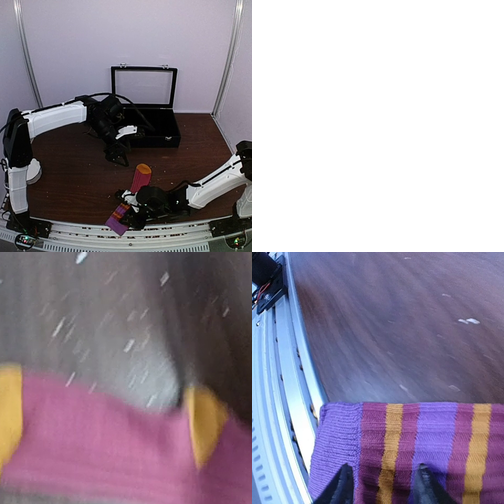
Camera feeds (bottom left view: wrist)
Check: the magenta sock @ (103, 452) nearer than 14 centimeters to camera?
No
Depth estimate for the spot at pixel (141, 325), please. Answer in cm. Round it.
26
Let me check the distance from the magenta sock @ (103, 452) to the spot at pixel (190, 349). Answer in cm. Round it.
10
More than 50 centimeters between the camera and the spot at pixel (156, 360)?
No
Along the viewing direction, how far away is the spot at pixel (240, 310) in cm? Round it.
29
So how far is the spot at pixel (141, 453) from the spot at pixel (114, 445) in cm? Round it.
2
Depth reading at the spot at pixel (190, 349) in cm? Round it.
27
